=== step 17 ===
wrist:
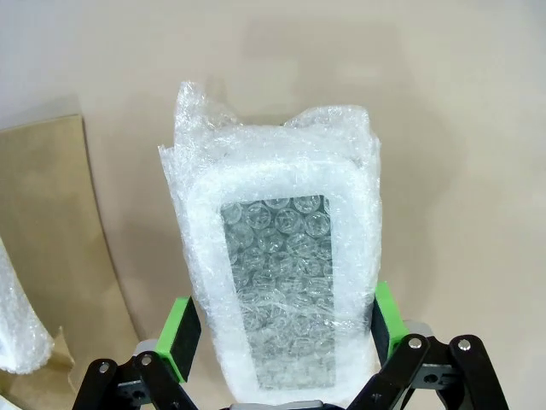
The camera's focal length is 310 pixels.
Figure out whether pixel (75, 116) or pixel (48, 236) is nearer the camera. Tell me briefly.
Pixel (48, 236) sits closer.

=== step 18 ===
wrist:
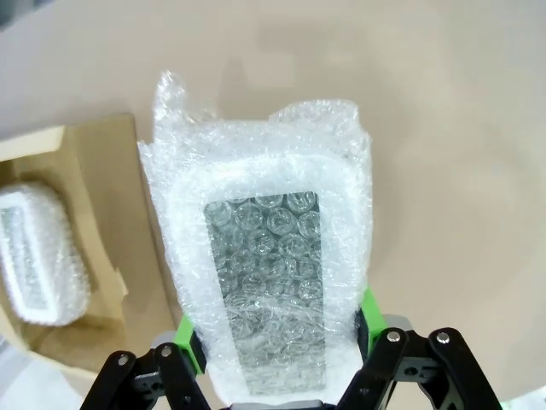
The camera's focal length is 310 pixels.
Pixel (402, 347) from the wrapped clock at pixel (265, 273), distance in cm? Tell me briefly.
Somewhere around 5.6 cm.

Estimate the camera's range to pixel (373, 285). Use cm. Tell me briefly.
It's about 27.9 cm away.

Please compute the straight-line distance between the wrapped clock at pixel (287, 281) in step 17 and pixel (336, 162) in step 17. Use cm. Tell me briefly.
About 5.0 cm, straight-line.

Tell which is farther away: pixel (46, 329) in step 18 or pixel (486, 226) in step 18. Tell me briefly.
Pixel (46, 329) in step 18, by depth.

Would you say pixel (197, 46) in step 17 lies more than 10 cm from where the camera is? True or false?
True.

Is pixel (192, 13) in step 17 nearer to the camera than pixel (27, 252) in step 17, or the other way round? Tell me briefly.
Looks like pixel (27, 252) in step 17.

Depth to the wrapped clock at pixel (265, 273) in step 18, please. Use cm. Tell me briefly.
About 11.2 cm from the camera.

